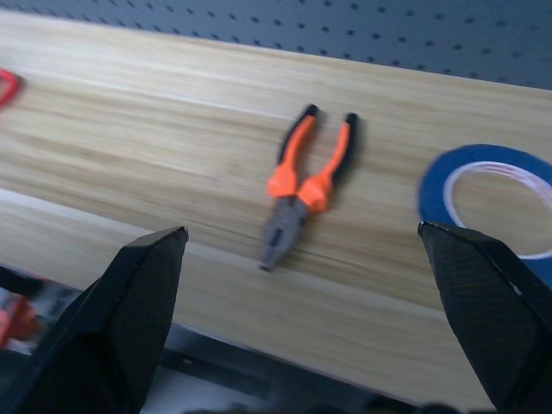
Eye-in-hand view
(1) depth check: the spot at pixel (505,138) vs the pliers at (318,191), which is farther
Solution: The farther one is the spot at pixel (505,138).
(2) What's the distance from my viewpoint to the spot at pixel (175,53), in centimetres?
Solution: Looks like 34.7 centimetres.
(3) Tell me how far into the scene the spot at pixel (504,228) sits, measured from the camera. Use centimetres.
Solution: That's 22.6 centimetres.
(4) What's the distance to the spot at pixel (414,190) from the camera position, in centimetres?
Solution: It's 24.6 centimetres away.
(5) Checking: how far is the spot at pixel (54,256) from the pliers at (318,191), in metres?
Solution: They're about 0.185 metres apart.
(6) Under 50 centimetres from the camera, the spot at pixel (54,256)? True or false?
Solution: true
